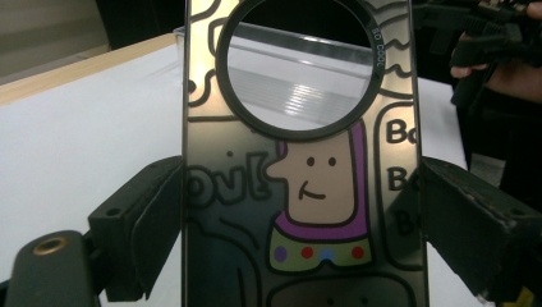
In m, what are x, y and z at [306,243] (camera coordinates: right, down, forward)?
(0.010, 0.026, 0.081)

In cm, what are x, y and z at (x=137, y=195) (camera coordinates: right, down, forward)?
(-3.2, 1.0, 6.6)

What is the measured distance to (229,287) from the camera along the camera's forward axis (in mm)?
81

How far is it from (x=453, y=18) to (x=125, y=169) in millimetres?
361

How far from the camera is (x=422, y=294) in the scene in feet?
0.262

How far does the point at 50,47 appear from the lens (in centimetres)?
137.2

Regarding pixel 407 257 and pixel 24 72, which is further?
pixel 24 72

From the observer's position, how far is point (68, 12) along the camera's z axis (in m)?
1.400

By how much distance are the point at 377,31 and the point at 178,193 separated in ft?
0.261

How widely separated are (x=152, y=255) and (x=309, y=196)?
0.147 feet

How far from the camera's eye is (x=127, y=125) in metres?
0.308

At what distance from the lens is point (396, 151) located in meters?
0.083

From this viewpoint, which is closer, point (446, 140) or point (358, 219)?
point (358, 219)

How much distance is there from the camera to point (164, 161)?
0.087 metres

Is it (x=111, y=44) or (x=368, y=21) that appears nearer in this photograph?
(x=368, y=21)

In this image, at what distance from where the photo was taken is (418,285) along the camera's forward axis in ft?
0.262

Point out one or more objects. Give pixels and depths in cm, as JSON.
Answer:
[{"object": "glossy dark cartoon-printed phone case", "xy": [301, 192], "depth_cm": 8.2}]

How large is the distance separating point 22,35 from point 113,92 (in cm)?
135.4
